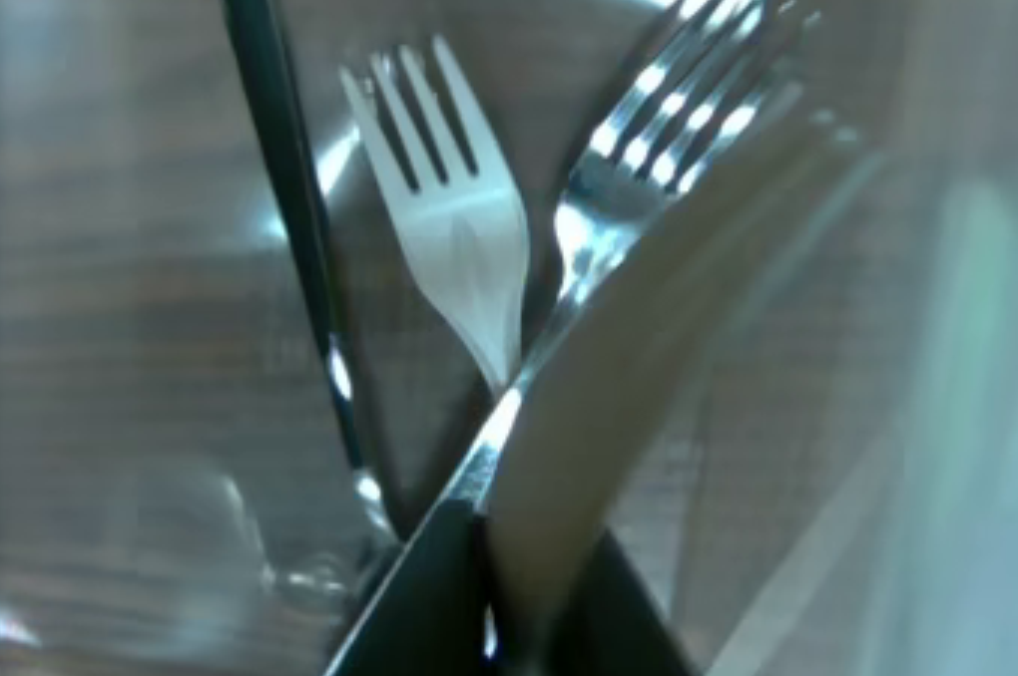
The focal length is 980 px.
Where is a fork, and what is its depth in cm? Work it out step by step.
Pixel: (450, 195)
Edge pixels: (399, 53), (514, 370)
Size in pixels = √((514 - 399)² + (370 - 53)²) = 337 px
True size ≈ 7.1 cm
Distance from the camera = focal length × true size / size in pixels = 980 × 7.1 / 337 = 20.6 cm
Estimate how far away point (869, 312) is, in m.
0.206
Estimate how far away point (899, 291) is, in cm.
20.4
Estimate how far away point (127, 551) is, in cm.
22.3
